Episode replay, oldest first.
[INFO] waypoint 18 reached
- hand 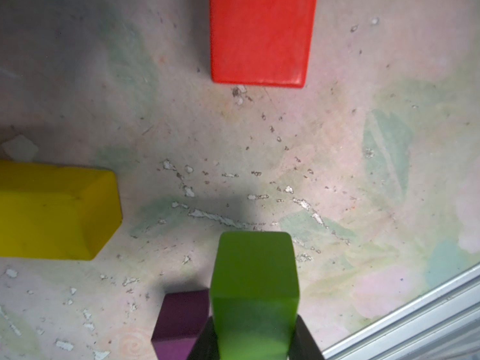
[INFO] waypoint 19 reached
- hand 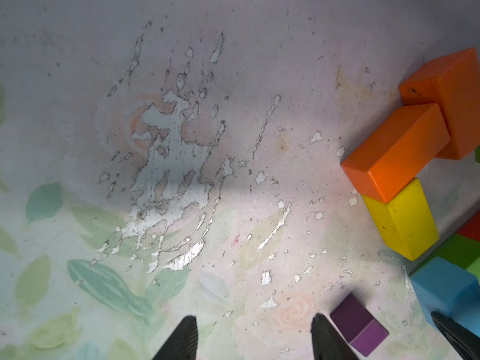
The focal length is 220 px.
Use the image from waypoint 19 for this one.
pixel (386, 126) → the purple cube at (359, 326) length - 147 millimeters
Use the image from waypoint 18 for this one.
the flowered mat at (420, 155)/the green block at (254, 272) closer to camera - the green block
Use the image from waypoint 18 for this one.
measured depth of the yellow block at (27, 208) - 82 millimeters
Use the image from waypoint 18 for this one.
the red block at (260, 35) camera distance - 61 millimeters
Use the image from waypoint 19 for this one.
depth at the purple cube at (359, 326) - 163 millimeters
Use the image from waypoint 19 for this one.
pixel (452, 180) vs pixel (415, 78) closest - pixel (415, 78)
